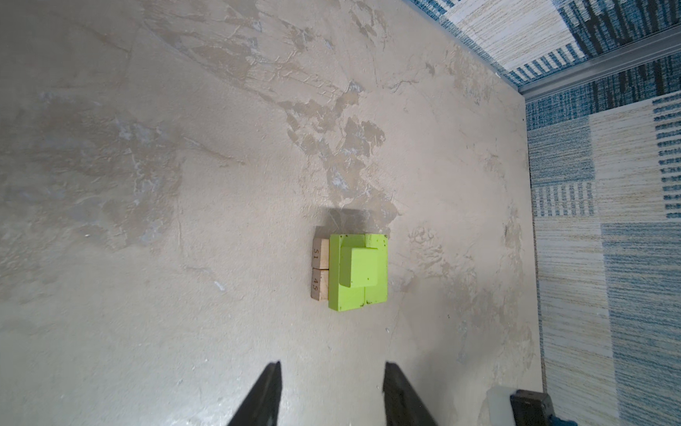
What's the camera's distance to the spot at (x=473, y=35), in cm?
That's 47.1 cm.
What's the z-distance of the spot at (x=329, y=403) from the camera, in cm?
24.4 cm from the camera.
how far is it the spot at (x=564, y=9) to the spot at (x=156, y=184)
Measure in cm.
They're about 62.3 cm apart.
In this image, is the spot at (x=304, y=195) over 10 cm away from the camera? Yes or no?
Yes
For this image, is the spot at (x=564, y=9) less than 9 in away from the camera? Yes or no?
No
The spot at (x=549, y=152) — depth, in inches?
Approximately 24.1 in.
